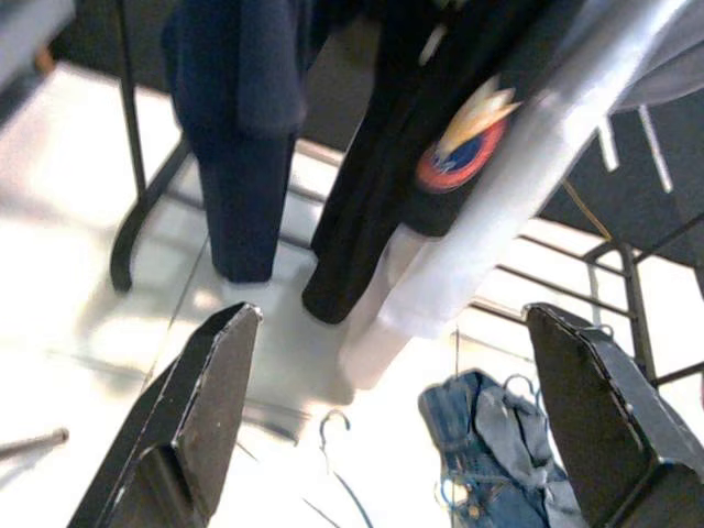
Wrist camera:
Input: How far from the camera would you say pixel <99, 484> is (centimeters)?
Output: 6.2 centimeters
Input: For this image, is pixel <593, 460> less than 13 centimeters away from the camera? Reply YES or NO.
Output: YES
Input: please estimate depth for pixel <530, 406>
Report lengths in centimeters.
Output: 83.1 centimeters
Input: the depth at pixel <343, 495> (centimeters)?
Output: 74.0 centimeters
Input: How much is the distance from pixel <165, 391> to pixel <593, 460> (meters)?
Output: 0.077 meters
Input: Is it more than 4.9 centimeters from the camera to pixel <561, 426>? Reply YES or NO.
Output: YES
